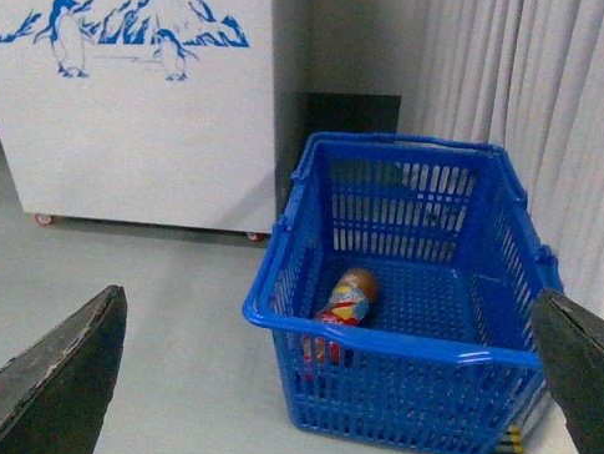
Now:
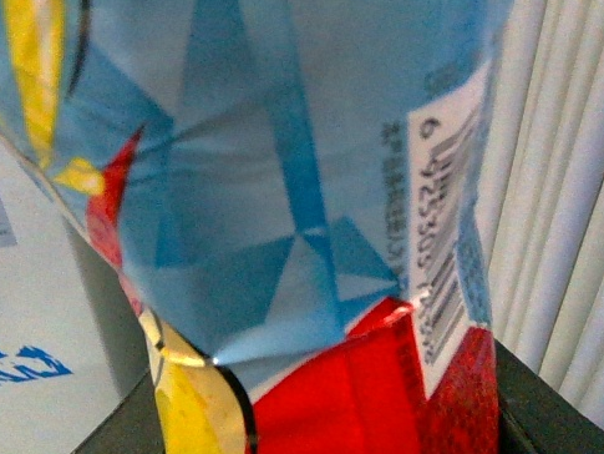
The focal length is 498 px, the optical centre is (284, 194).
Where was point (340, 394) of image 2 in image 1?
out of view
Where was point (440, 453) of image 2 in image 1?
moved
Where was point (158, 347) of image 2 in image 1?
moved
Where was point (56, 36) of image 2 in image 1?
out of view
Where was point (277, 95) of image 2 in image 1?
out of view
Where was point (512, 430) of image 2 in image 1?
on the gripper
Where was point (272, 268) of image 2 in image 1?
out of view
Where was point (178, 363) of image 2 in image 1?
moved
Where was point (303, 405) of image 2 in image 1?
out of view
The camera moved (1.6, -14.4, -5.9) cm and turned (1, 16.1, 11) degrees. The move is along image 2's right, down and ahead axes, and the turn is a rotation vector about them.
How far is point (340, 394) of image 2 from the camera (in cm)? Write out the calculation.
In image 1: out of view, so can't triangulate
Estimated depth ≈ 6.0 cm
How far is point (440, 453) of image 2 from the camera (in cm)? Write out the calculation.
In image 1: it moved, so can't triangulate
Estimated depth ≈ 6.5 cm
